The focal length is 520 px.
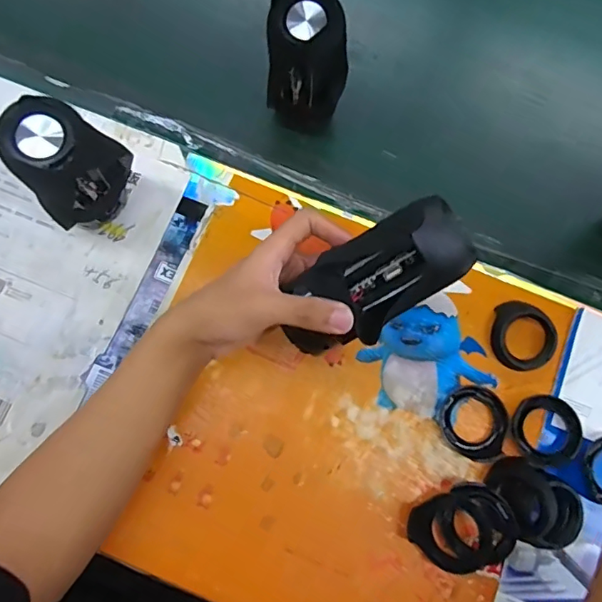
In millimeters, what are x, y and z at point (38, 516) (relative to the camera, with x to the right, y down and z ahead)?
(-193, 158, 379)

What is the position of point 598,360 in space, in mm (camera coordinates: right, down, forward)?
(287, 58, 499)

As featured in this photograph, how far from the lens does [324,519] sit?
45.9 centimetres

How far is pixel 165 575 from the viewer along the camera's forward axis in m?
0.440

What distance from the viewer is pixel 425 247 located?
1.146ft

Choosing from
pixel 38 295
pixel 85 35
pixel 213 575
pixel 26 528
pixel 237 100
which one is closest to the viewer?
pixel 26 528

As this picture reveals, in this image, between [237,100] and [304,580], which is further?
[237,100]

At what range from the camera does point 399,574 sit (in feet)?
1.470

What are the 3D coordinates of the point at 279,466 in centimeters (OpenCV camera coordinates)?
(-2.0, 14.9, 46.7)

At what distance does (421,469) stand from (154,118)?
43.6 cm

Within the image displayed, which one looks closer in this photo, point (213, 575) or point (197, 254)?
point (213, 575)

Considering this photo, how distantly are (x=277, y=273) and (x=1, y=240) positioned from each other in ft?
0.977

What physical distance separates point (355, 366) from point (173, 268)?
20.0cm

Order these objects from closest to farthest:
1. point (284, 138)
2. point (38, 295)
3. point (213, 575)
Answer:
1. point (213, 575)
2. point (38, 295)
3. point (284, 138)

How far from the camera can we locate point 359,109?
597 mm

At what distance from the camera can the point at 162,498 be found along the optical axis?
1.491 ft

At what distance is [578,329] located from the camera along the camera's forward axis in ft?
1.646

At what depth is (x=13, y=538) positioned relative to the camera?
14.63 inches

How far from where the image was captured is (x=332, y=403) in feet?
1.577

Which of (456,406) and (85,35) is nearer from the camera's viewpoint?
(456,406)

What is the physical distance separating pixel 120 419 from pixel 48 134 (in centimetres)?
21.9

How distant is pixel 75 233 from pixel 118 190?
0.079 metres

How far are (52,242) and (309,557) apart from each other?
38.1cm
